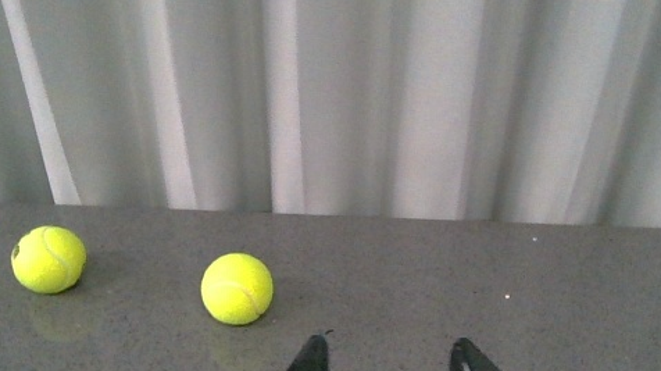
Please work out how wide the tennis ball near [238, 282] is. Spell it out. seven centimetres
